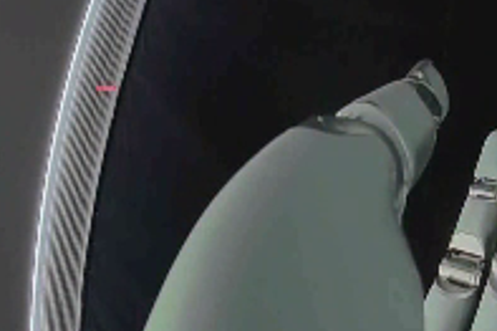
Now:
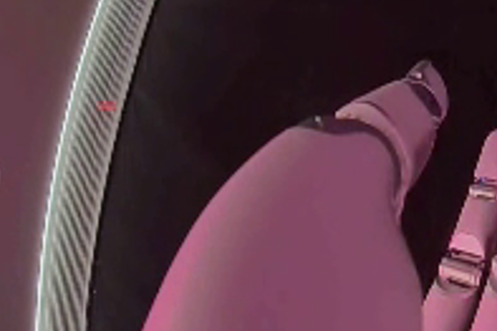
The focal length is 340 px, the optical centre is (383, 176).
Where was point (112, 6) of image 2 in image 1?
out of view
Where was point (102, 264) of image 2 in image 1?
[97, 246]
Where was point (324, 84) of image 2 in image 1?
[320, 68]
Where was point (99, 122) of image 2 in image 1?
[97, 102]
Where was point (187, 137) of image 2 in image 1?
[184, 119]
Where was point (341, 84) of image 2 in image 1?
[338, 68]
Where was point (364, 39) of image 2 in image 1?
[361, 24]
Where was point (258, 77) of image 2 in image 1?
[255, 59]
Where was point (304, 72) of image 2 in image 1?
[300, 55]
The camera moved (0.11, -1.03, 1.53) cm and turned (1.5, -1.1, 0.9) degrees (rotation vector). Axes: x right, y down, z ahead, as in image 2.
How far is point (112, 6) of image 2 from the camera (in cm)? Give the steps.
In image 1: out of view, so can't triangulate
Depth by eye ≈ 101.9 cm
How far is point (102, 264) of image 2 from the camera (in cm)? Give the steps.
In image 1: (97, 246)
Lens distortion: too large to triangulate
Depth by eye ≈ 98.4 cm
